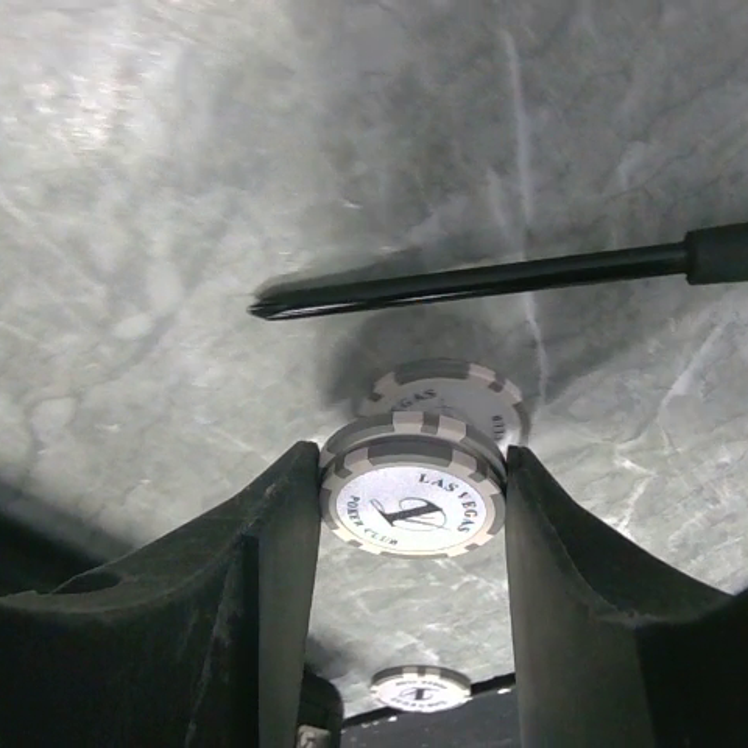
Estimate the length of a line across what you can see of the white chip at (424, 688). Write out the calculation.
Actual size ≈ 3.9 cm
Endpoints: (371, 688), (469, 688)
Apparent size = 469 − 371 = 98 px
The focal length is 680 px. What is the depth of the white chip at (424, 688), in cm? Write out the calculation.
Depth = focal length × actual size ÷ apparent size = 680 × 3.9 ÷ 98 = 27.1 cm
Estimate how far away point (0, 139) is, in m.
0.112
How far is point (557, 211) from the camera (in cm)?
11.9
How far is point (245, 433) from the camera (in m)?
0.163
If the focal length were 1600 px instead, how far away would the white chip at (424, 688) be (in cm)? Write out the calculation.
Depth = focal length × actual size ÷ apparent size = 1600 × 3.9 ÷ 98 = 63.7 cm
